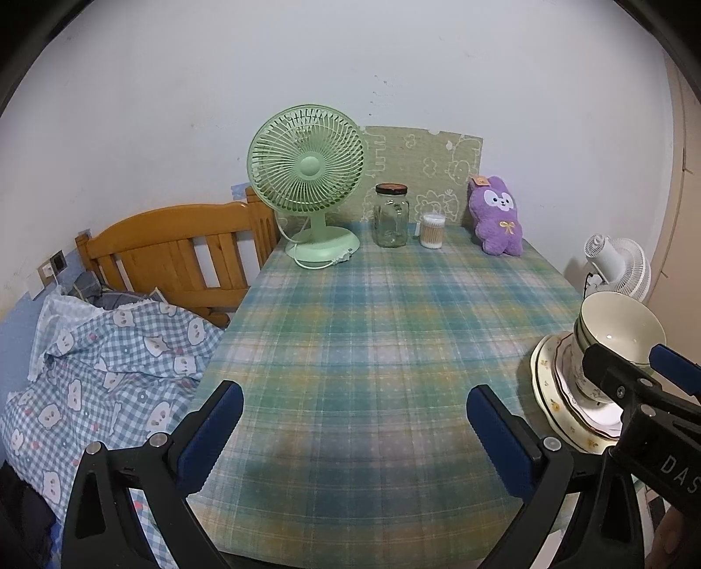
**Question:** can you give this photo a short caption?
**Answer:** robot grippers over a plaid-covered table

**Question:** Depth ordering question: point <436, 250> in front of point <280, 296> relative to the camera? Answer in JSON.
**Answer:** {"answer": false}

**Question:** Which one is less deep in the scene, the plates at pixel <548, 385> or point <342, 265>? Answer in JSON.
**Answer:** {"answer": "plates at pixel <548, 385>"}

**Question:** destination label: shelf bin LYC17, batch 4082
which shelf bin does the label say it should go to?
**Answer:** bin LYC17

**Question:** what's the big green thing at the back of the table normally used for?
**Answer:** it's a fan, used to blow air and keep people cool.

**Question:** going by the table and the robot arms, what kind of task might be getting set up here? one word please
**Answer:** tableware

